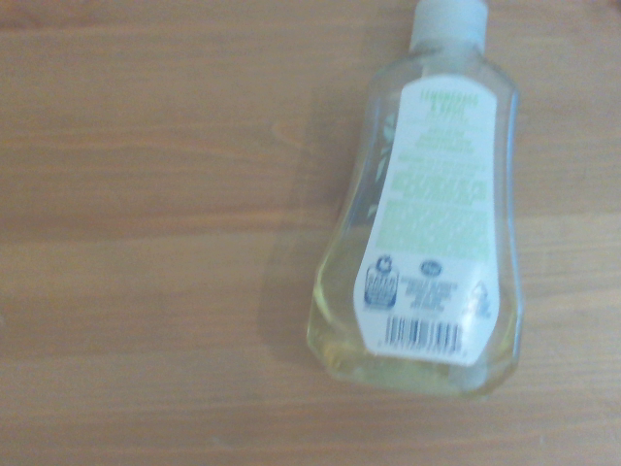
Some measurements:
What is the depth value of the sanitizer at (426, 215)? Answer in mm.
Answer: about 197 mm
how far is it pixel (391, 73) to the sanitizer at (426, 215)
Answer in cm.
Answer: about 5.1 cm
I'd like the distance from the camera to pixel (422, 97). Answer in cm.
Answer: about 19.7 cm
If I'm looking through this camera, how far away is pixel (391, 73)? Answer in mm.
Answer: about 205 mm
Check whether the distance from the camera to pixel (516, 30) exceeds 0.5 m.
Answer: no
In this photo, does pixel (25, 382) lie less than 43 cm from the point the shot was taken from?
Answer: yes
